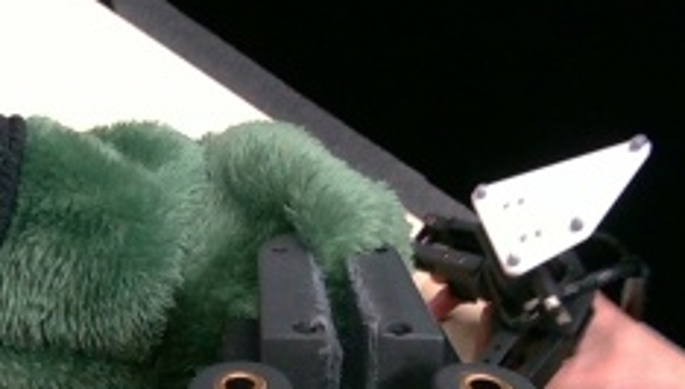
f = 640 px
1. How far is point (513, 42) from where the picture was taken? Answer in a sentence.
Point (513, 42) appears at a camera distance of 106.4 cm.
2. In this picture, how far from the camera is point (452, 65)? Answer in a sentence.
Point (452, 65) is at a depth of 112.5 cm.
3. Give me the depth of point (115, 106). Answer in a sentence.
The estimated depth of point (115, 106) from the camera is 44.0 cm.
4. point (496, 39) or point (551, 171) nearer to camera
Answer in a sentence.
Looking at point (496, 39) and point (551, 171), the camera sits closer to point (551, 171).
5. What's the depth of point (10, 375) in this frame? Answer in a sentence.
The camera is separated from point (10, 375) by 8.9 cm.
